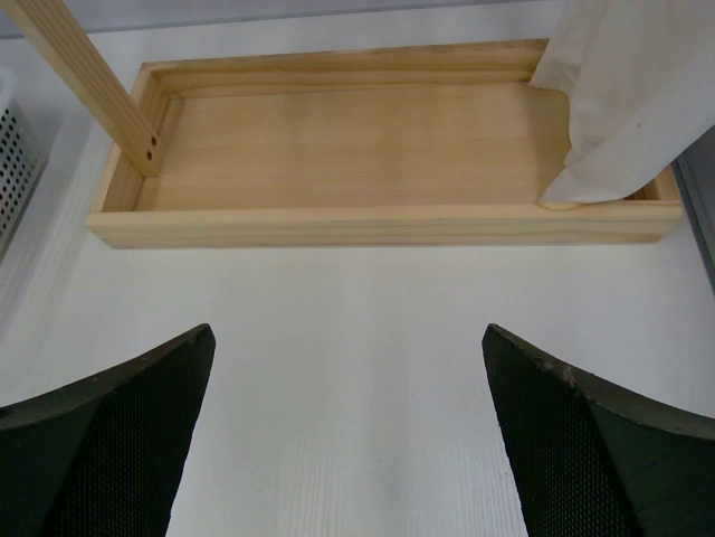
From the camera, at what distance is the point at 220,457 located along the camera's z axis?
1.242ft

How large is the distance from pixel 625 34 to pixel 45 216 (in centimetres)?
63.4

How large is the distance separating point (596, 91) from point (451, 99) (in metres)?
0.16

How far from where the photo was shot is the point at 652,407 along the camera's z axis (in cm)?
8.2

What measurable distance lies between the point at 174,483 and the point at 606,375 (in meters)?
0.37

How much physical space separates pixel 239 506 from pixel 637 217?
1.387 feet

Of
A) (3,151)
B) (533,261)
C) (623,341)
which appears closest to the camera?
(623,341)

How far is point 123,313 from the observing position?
44.9 cm

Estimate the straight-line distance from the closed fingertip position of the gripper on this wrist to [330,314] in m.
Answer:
0.28

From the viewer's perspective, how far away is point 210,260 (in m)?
0.47

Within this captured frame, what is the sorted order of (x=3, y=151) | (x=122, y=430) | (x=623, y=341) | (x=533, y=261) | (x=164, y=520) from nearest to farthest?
(x=122, y=430) < (x=164, y=520) < (x=623, y=341) < (x=533, y=261) < (x=3, y=151)

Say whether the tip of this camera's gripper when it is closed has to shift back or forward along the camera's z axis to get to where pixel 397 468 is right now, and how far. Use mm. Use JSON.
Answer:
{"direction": "forward", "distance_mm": 211}

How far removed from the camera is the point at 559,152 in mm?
474

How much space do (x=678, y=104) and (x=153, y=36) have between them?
0.67 m

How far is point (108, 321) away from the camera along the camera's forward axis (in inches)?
17.59

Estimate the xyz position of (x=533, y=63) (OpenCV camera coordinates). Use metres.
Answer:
(0.202, -0.240, 0.498)

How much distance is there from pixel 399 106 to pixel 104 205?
13.69 inches

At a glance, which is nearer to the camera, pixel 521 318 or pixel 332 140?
pixel 521 318

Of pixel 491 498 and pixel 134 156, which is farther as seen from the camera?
pixel 134 156

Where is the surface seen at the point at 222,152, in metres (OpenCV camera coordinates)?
(-0.161, -0.143, 0.524)

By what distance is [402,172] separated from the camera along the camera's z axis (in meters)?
0.48

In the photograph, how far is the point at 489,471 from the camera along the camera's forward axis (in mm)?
352

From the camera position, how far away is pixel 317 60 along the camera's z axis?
20.21 inches

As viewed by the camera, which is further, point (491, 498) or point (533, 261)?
point (533, 261)

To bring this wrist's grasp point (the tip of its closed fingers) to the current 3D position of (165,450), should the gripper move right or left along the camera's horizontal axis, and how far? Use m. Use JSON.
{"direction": "left", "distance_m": 0.045}

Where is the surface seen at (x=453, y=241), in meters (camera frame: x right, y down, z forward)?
(0.095, -0.031, 0.434)

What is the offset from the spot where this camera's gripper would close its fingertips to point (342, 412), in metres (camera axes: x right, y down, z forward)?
(-0.009, 0.103, 0.235)
